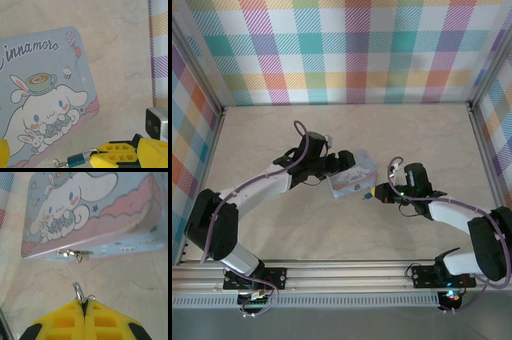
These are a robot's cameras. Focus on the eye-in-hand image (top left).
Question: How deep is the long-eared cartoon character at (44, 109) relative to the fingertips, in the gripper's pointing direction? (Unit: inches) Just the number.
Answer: 2.6

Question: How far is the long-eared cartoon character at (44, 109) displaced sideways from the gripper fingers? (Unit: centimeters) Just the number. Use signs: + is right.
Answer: -3.1

